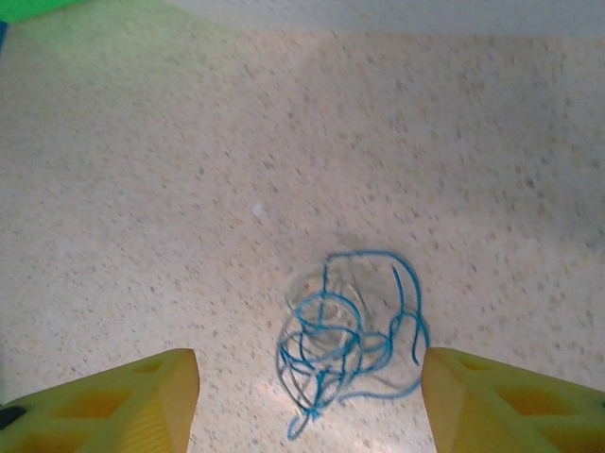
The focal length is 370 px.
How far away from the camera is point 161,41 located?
0.329 m

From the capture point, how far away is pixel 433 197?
209 mm

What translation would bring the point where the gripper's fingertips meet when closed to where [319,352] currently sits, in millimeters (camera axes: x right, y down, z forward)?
(9, 41, 136)

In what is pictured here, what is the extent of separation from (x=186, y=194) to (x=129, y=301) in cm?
10.5

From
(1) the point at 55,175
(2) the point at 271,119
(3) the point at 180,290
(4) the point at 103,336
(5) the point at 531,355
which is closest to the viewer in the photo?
(5) the point at 531,355

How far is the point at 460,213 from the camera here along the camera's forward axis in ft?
0.661

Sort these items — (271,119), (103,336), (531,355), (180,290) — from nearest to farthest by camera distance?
1. (531,355)
2. (271,119)
3. (180,290)
4. (103,336)

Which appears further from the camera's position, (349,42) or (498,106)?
(349,42)

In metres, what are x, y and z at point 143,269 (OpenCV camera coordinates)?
(-0.134, 0.033, 0.308)

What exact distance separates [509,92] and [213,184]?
203 mm

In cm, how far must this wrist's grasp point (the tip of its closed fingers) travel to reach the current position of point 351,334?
13.4

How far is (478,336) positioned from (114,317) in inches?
11.20

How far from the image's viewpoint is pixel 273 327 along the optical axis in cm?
24.6

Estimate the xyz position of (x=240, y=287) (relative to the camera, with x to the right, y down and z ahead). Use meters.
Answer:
(-0.045, 0.040, 0.261)

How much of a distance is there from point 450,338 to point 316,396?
8.9cm

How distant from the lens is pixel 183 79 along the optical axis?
1.019 ft

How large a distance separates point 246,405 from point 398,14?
25.5 centimetres

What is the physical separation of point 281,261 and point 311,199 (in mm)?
46

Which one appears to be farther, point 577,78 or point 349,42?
point 349,42

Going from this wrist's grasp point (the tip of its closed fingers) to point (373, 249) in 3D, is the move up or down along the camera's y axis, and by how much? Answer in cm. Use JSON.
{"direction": "up", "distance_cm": 2.3}

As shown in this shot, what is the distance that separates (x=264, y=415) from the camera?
0.242 m

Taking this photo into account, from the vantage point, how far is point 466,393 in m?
0.070

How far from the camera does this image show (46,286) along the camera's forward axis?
368 millimetres

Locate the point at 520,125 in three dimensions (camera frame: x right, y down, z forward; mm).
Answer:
(114, -55, 193)

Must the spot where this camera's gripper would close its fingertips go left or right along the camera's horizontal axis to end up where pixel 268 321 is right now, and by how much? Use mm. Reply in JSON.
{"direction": "left", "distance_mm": 25}

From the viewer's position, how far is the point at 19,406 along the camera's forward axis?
2.58 inches

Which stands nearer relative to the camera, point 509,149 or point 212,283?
point 509,149
